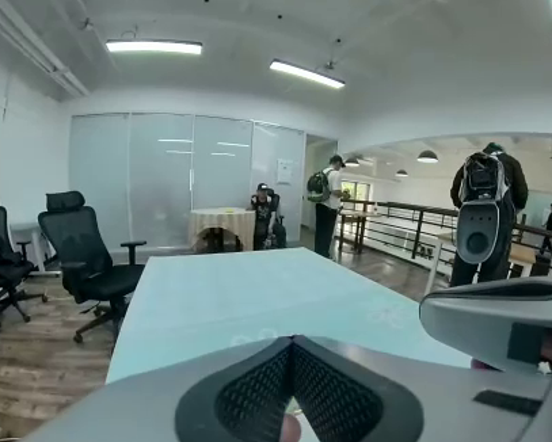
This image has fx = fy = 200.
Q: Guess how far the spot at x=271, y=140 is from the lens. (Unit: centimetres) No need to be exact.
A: About 380 centimetres.
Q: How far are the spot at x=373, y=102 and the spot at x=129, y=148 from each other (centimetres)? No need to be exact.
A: ~444 centimetres
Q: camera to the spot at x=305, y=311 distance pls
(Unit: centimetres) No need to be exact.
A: That's 50 centimetres.
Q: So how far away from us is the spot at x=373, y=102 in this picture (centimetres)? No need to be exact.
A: 356 centimetres or so.
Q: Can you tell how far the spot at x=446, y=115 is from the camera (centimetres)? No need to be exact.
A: It's roughly 234 centimetres from the lens.
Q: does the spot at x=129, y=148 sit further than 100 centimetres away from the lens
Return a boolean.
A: True
